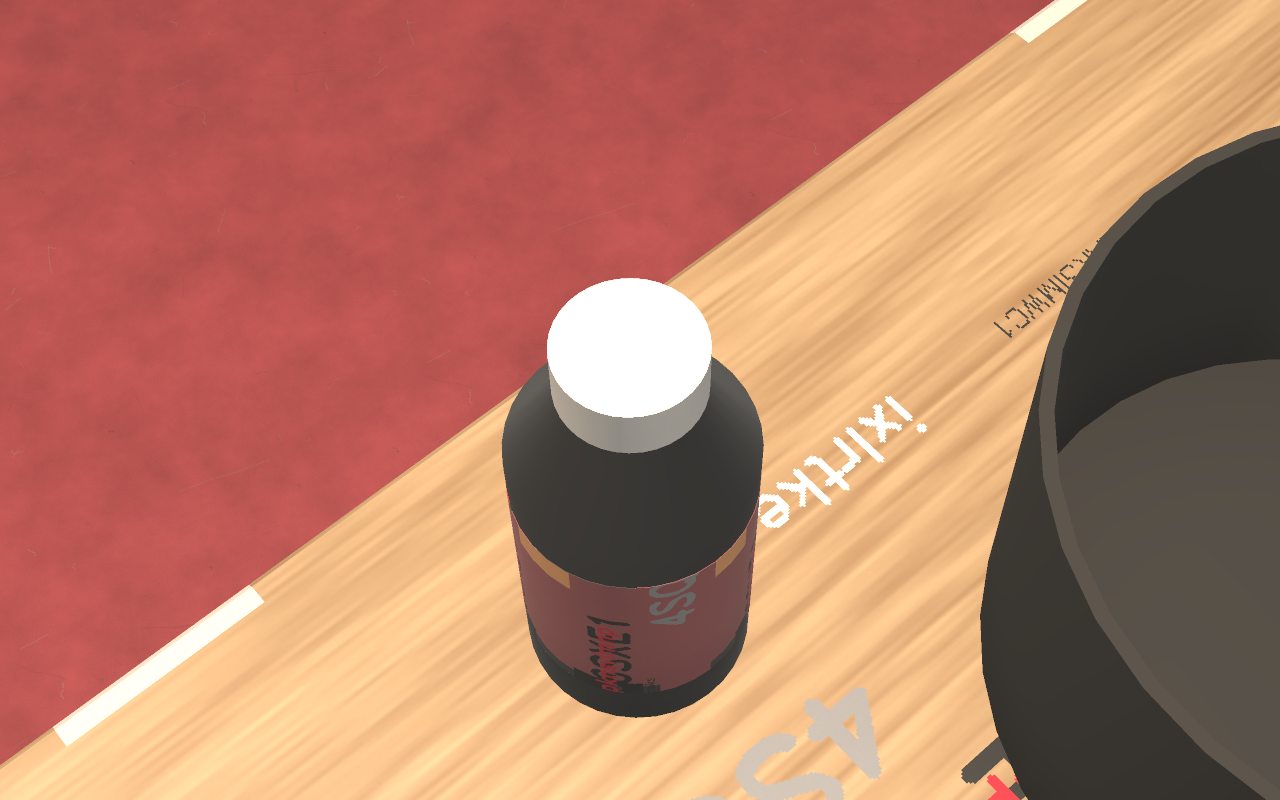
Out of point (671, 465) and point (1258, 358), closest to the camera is point (671, 465).
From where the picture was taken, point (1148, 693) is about three hundred twenty-four millimetres away.
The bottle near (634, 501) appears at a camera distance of three hundred forty-seven millimetres.
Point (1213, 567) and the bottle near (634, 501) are one hundred sixty-five millimetres apart.
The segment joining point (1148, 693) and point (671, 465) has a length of ninety-four millimetres.
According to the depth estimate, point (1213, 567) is four hundred thirty-seven millimetres from the camera.
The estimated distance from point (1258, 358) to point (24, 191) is one thousand one hundred eighty-two millimetres.
